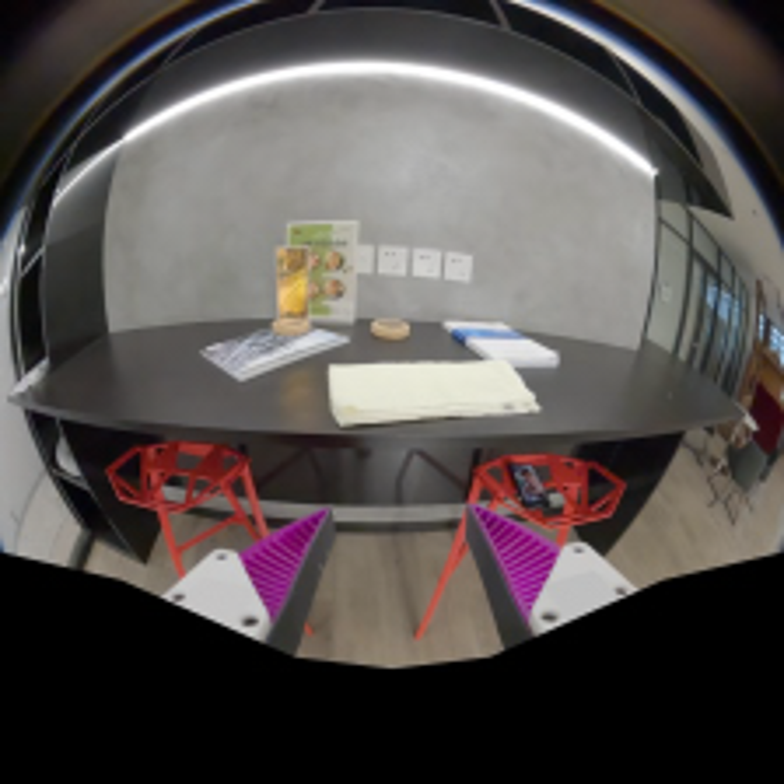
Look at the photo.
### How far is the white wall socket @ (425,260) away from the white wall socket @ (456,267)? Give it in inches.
4.0 in

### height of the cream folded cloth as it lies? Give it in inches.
1.1 in

